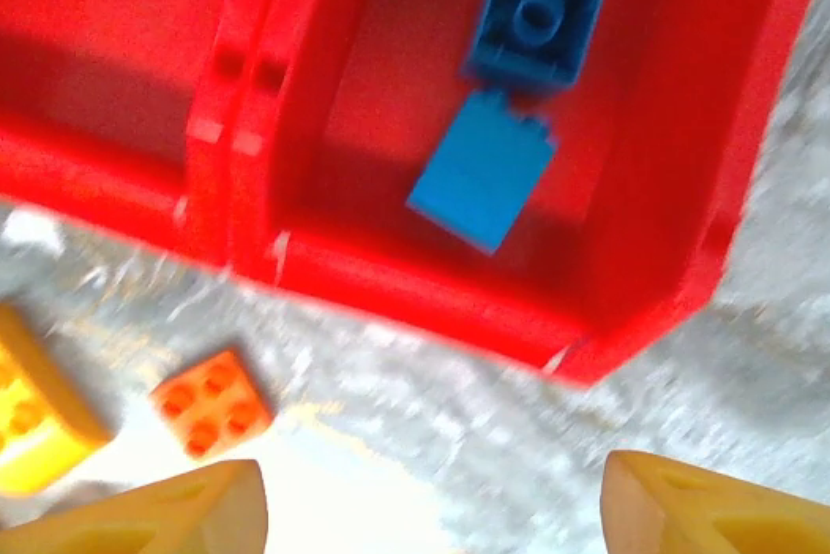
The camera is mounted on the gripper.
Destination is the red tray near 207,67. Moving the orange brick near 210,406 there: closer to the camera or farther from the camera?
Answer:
closer
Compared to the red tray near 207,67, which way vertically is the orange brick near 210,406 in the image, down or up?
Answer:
down
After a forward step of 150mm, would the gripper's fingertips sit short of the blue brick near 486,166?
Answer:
no
